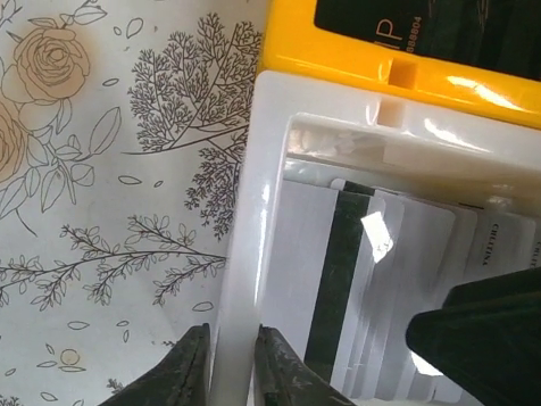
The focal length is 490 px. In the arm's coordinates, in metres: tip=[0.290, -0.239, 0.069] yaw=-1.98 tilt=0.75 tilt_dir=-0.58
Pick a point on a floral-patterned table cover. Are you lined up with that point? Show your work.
Floral-patterned table cover: pixel (2, 135)
Where the gripper would land if lowered straight down: (233, 338)
Error right in the image ≈ -0.080 m
Error up in the image ≈ 0.067 m
Image right, in the arm's axes = (cos(yaw), sin(yaw)) = (cos(-1.98), sin(-1.98)) = (-0.398, -0.917)
Image up, in the arm's axes = (-sin(yaw), cos(yaw)) = (0.917, -0.398)
Move = error right × image right + error up × image up = -0.080 × (-0.398, -0.917) + 0.067 × (0.917, -0.398) = (0.093, 0.047) m
Target = tip + move = (0.290, -0.239) + (0.093, 0.047) = (0.383, -0.192) m
Length of the move = √(0.093² + 0.047²) = 0.104 m
Lined up (within 0.02 m)? 0.104 ≥ 0.02, so no
